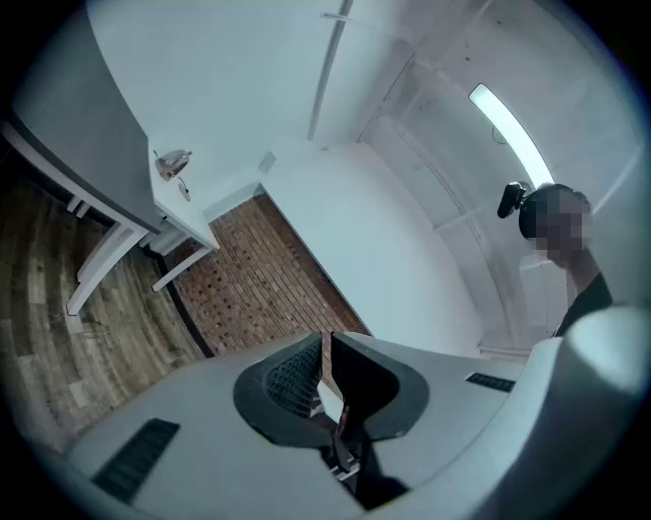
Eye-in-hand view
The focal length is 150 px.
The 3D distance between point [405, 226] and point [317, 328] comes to 1.41 metres.
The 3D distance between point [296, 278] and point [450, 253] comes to 1.96 metres.
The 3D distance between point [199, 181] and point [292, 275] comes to 1.14 metres.
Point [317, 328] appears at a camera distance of 1.29 metres.
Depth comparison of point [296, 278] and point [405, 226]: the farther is point [405, 226].
